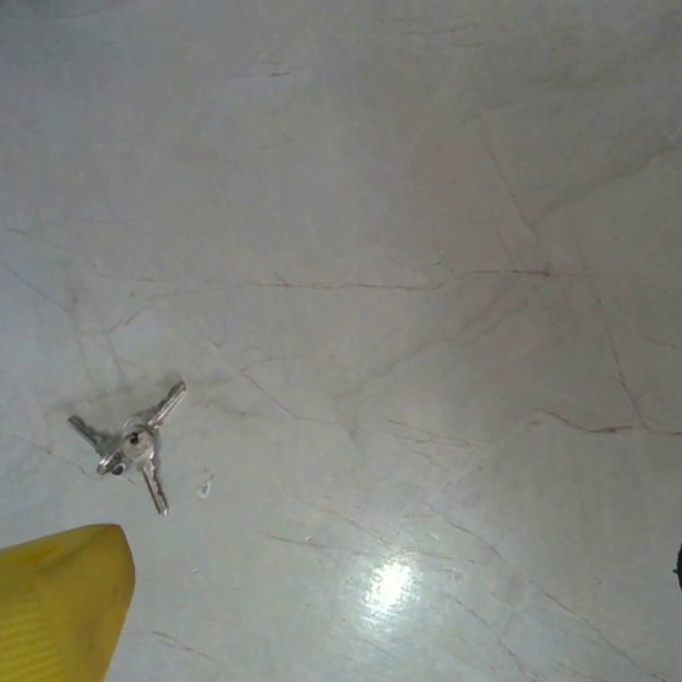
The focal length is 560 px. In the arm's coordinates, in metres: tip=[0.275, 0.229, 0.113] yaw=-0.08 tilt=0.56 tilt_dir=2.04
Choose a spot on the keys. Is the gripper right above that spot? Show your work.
Keys: pixel (128, 444)
Spot straight below the gripper: (499, 448)
Gap right in the picture ≈ -0.160 m
Gap up in the picture ≈ -0.006 m
Picture right, in the arm's axes = (cos(yaw), sin(yaw)) = (cos(-0.08), sin(-0.08)) = (0.997, -0.080)
Picture up, in the arm's axes = (-sin(yaw), cos(yaw)) = (0.080, 0.997)
Move = gap right × picture right + gap up × picture up = -0.160 × (0.997, -0.080) + (-0.006) × (0.080, 0.997) = (-0.160, 0.007) m
Goal = tip + move = (0.275, 0.229) + (-0.160, 0.007) = (0.115, 0.236) m
Distance to move = √((-0.160)² + 0.007²) = 0.160 m
Lined up (within 0.02 m)? 0.160 ≥ 0.02, so no
